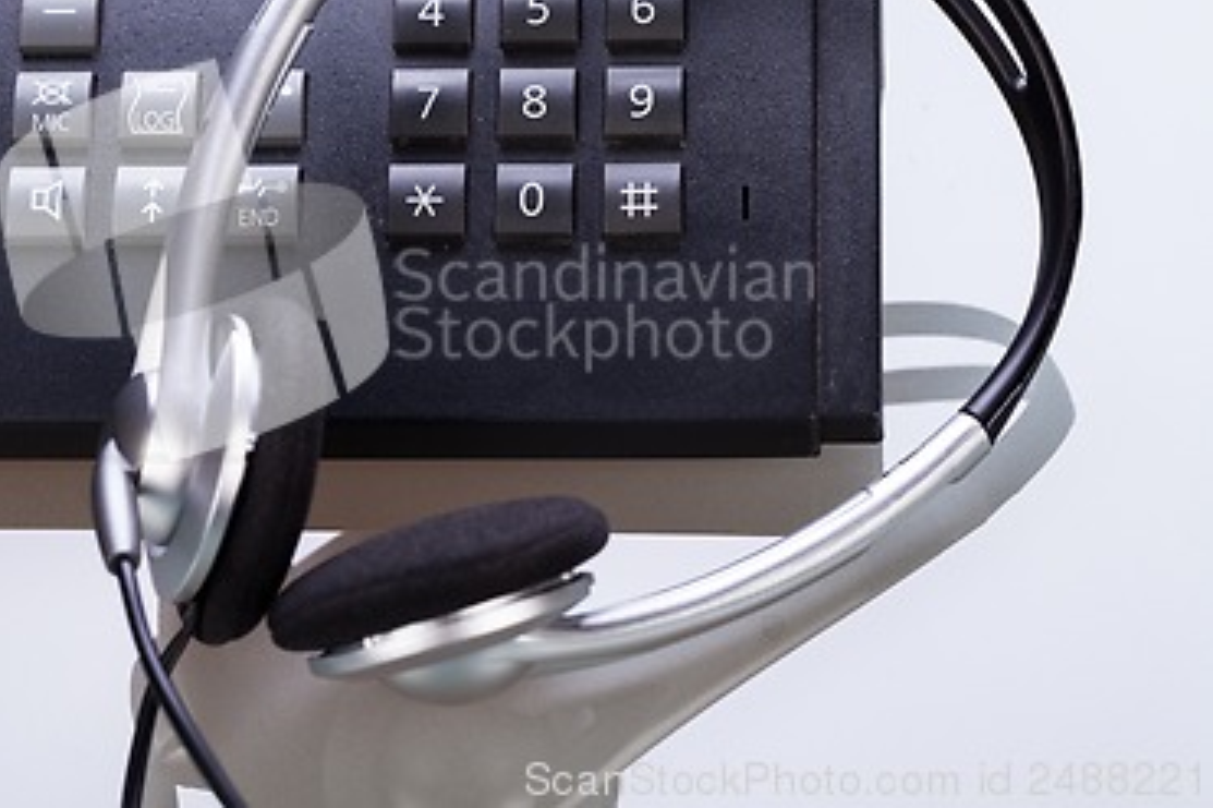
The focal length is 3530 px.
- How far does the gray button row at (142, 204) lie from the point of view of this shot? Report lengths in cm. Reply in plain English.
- Its depth is about 63.1 centimeters.
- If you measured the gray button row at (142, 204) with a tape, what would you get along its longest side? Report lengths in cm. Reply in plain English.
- around 5.2 centimeters
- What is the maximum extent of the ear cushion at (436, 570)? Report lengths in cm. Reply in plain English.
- I'd put the ear cushion at (436, 570) at 5.5 centimeters.
